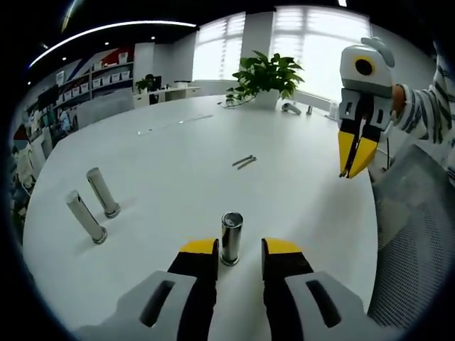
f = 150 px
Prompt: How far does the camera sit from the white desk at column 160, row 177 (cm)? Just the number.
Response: 21.6

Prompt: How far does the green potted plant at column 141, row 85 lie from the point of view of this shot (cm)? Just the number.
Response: 217.5

